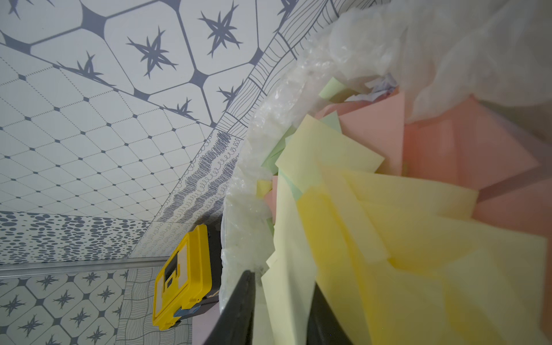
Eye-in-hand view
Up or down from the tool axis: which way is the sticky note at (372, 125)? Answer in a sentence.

For pointing at the sticky note at (372, 125), the required vertical shift in the end effector's frame is up.

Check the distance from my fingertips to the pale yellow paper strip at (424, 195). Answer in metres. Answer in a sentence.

From the end effector fingertips to the pale yellow paper strip at (424, 195) it is 0.078 metres.

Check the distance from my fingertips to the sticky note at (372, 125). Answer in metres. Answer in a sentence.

From the end effector fingertips to the sticky note at (372, 125) it is 0.104 metres.

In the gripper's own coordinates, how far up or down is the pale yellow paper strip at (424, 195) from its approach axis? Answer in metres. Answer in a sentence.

The up/down offset of the pale yellow paper strip at (424, 195) from the tool axis, in the tool frame, is 0.039 metres up.

